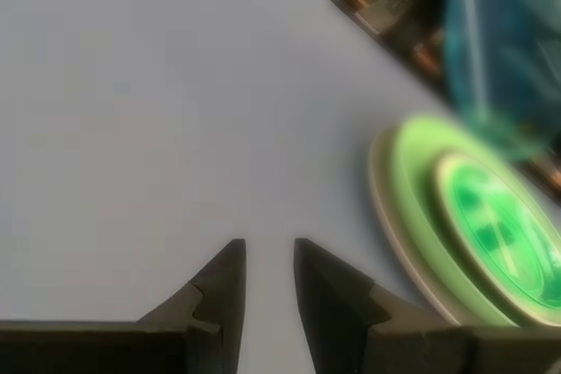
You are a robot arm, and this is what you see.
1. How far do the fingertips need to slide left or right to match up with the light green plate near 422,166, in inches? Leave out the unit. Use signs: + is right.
7.0
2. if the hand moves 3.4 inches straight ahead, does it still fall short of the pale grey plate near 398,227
yep
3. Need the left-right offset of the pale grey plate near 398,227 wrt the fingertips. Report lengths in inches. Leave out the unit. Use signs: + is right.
4.9
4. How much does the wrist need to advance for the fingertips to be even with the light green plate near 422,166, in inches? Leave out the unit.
9.4
